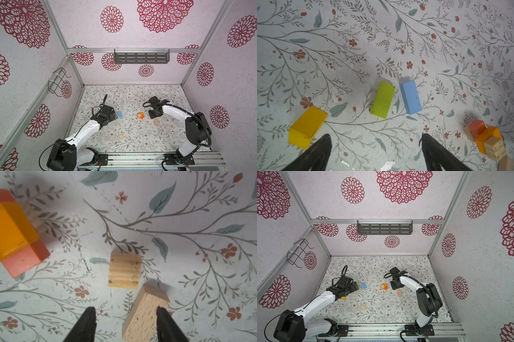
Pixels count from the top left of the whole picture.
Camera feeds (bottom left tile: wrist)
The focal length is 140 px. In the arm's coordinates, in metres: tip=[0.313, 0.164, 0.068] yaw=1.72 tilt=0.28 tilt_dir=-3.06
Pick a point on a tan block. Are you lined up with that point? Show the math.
Tan block: pixel (143, 319)
Spot straight below the gripper: (123, 285)
Offset right in the picture ≈ 0.020 m
Offset up in the picture ≈ -0.039 m
Picture right, in the arm's axes = (cos(yaw), sin(yaw)) = (cos(1.72), sin(1.72)) = (-0.149, 0.989)
Picture up, in the arm's axes = (-sin(yaw), cos(yaw)) = (-0.989, -0.149)
Move = offset right × picture right + offset up × picture up = 0.020 × (-0.149, 0.989) + (-0.039) × (-0.989, -0.149) = (0.036, 0.026) m
New position = tip + move = (0.313, 0.164) + (0.036, 0.026) = (0.349, 0.190) m
Distance to move = √(0.036² + 0.026²) = 0.044 m
Lined up (within 0.02 m)? 0.044 ≥ 0.02, so no
